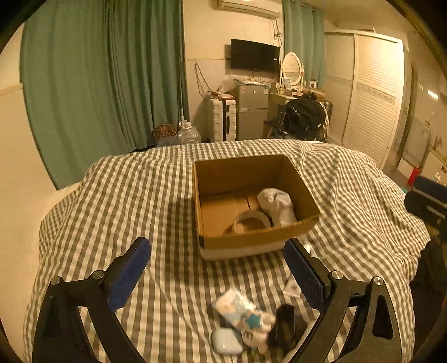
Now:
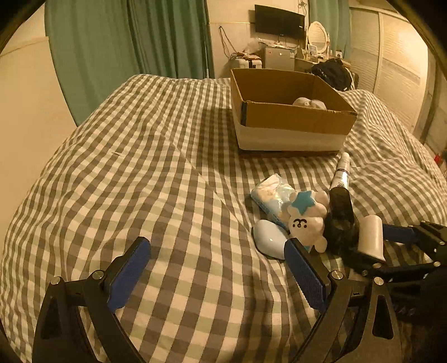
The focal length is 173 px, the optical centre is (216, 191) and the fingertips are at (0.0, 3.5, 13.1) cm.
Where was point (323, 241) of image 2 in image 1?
[265, 347]
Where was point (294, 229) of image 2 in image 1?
[244, 337]
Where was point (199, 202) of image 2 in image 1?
[169, 329]
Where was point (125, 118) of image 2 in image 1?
[97, 234]
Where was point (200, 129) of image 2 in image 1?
[166, 231]
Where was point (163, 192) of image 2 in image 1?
[142, 323]
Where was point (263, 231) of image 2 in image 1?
[219, 340]
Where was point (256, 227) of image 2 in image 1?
[214, 335]
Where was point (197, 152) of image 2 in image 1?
[165, 263]
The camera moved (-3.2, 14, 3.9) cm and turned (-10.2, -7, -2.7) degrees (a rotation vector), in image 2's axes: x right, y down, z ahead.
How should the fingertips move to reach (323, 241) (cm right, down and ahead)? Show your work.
Same point in image 1: (265, 347)
Lens distortion: too large to triangulate
Depth by eye ≈ 15.1 cm
Right of the camera ≈ 11.3 cm
Down from the camera ≈ 5.3 cm
From the fingertips = (right, down, depth) - fingertips = (11.3, 5.3, 15.1) - (0.0, 3.5, 13.1) = (11.3, 1.8, 2.0) cm
Is that point where the fingertips would close? no
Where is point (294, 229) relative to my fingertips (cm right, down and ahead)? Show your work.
Same point in image 1: (244, 337)
Lens distortion: too large to triangulate
Depth by eye ≈ 17.2 cm
Right of the camera ≈ 8.5 cm
Down from the camera ≈ 4.2 cm
From the fingertips = (right, down, depth) - fingertips = (8.5, 4.2, 17.2) - (0.0, 3.5, 13.1) = (8.5, 0.7, 4.1) cm
Is that point where the fingertips would close? no
